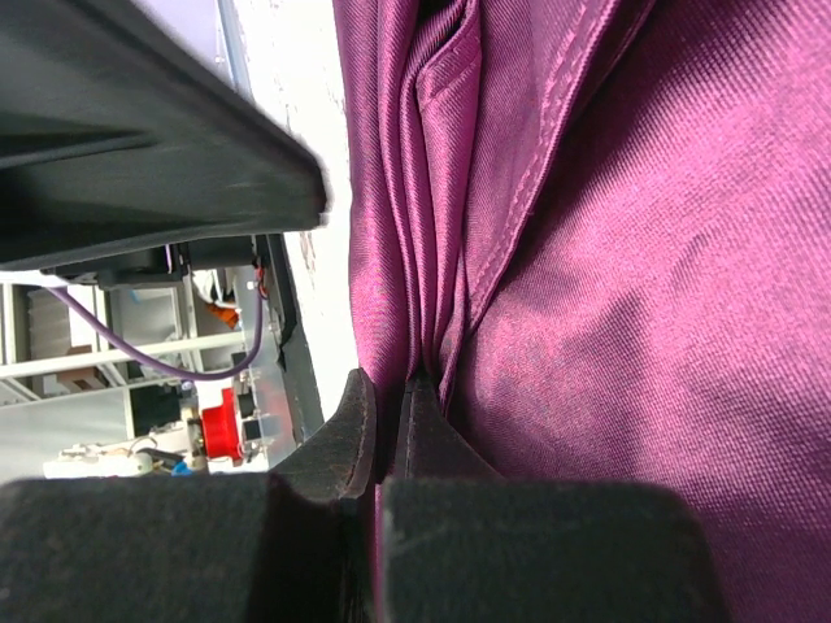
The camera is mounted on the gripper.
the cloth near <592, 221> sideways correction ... right by 3 cm
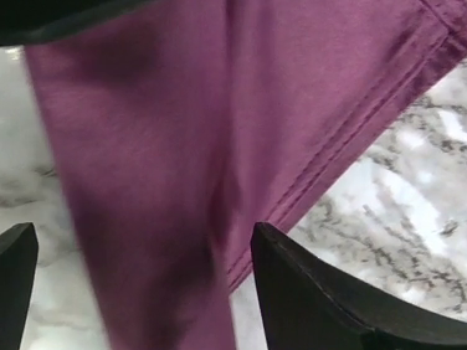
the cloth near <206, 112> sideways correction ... right by 2 cm
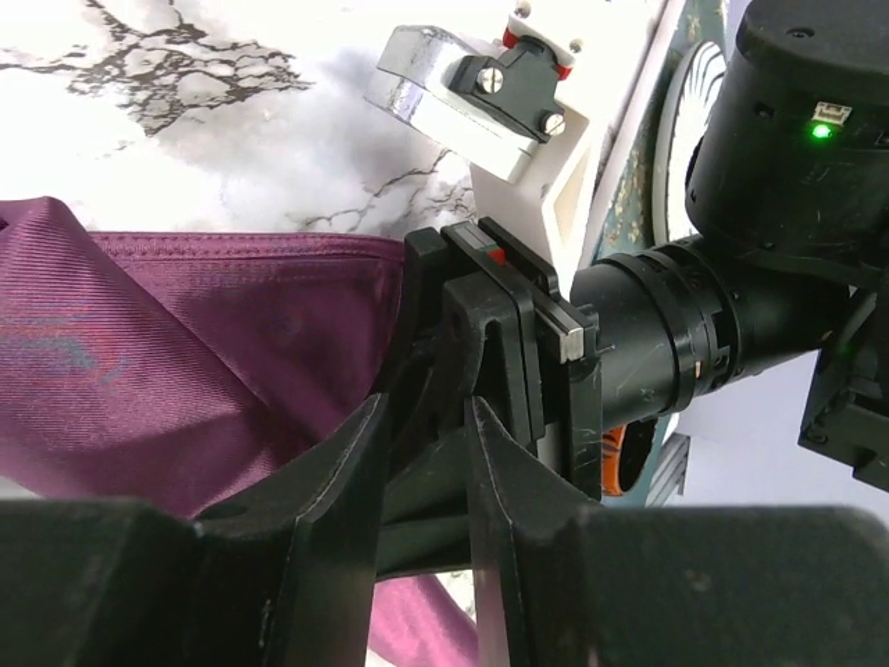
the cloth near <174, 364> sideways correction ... left by 7 cm
